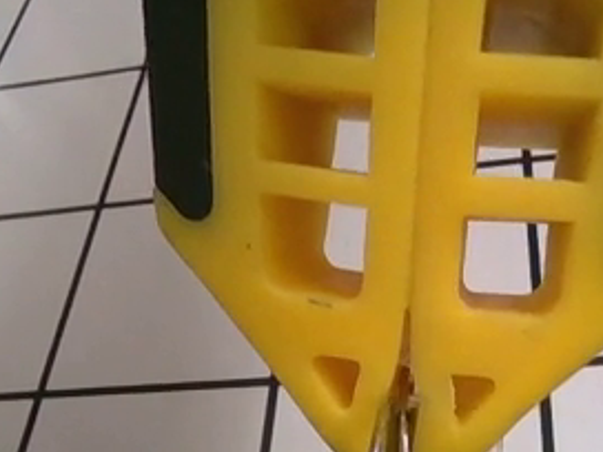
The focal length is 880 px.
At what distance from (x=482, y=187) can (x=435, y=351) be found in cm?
1.8

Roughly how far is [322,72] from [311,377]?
32 mm

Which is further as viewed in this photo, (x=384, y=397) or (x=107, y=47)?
(x=107, y=47)

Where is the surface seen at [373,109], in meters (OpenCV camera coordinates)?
(0.007, -0.011, 0.080)

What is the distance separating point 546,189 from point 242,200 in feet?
0.096

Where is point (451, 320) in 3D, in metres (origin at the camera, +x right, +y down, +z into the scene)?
(0.015, 0.009, 0.087)

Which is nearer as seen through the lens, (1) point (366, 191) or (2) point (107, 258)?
(1) point (366, 191)

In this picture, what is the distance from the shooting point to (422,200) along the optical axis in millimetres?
84

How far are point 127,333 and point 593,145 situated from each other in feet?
1.021

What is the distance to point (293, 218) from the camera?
0.096 meters

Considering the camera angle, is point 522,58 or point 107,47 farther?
point 107,47

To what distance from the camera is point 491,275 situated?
336 mm

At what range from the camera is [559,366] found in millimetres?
87

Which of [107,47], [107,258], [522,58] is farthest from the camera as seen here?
[107,47]

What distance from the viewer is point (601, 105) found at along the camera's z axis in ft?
0.248

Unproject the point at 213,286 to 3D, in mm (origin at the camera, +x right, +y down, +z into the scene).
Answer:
(-9, 6, 92)

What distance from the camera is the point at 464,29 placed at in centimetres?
7.7

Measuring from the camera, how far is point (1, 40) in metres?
0.544

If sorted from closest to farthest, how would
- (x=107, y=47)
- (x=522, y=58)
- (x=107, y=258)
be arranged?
(x=522, y=58) → (x=107, y=258) → (x=107, y=47)

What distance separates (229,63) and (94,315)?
0.313 meters

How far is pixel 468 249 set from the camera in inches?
13.69

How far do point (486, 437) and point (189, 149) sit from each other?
0.043 metres

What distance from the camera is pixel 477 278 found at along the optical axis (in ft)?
1.106
